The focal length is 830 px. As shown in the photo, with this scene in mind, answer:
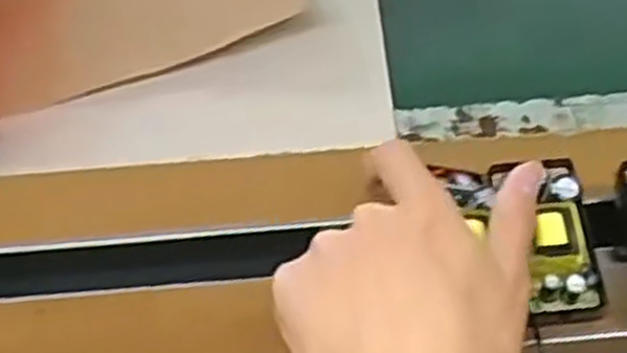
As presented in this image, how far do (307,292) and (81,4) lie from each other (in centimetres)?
37.5

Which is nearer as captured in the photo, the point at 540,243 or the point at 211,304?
the point at 540,243

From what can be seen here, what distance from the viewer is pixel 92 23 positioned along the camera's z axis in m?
0.615

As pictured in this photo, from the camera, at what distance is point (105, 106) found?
57.0 centimetres

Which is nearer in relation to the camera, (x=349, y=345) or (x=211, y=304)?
(x=349, y=345)

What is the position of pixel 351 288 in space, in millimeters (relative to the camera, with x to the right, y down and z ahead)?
(15, 43, 327)

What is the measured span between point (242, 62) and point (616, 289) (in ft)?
0.979

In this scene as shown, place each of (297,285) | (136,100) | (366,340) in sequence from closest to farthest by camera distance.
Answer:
1. (366,340)
2. (297,285)
3. (136,100)

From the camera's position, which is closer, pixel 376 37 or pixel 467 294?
pixel 467 294

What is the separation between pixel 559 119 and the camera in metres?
0.537

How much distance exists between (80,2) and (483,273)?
409 millimetres

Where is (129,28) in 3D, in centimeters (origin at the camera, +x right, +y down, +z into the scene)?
(-13.1, -10.6, 61.0)

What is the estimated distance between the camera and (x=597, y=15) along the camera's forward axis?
62.7 centimetres

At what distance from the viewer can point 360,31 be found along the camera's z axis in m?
0.586

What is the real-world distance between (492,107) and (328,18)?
137 mm

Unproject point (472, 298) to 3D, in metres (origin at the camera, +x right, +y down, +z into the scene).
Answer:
(0.063, 0.048, 0.328)

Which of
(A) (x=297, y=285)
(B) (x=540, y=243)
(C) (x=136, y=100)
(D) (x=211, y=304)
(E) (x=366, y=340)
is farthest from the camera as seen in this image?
(C) (x=136, y=100)

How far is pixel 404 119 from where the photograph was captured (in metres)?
0.544

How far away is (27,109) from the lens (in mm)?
570

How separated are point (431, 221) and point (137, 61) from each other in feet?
1.033

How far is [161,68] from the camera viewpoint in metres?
0.591

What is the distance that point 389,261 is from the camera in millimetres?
329

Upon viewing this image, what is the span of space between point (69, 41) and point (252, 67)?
0.132 meters
